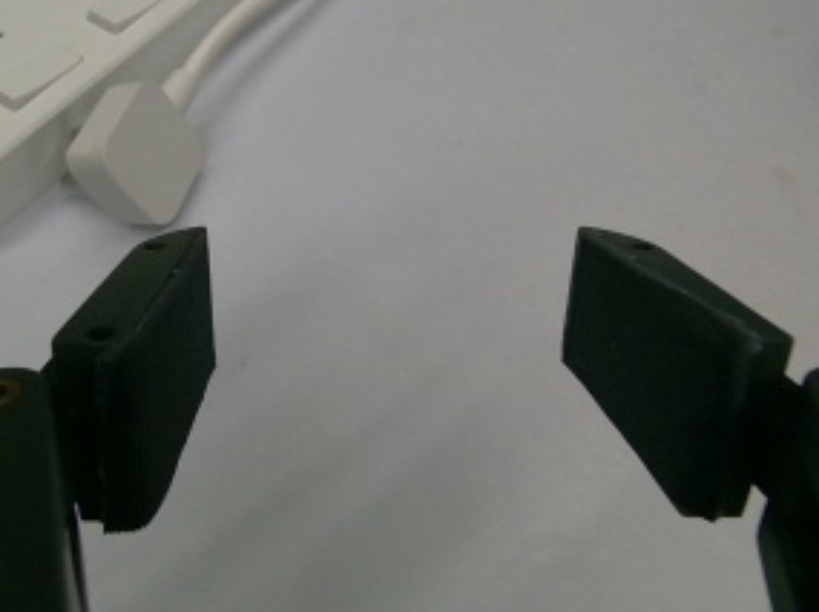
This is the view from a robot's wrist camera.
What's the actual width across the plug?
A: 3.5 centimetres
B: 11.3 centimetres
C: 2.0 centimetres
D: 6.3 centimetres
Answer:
A
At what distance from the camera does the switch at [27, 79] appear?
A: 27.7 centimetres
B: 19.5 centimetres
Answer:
B
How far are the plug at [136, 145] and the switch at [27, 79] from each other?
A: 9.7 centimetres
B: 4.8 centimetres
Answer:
B
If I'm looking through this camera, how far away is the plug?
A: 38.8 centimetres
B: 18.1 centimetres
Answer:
B
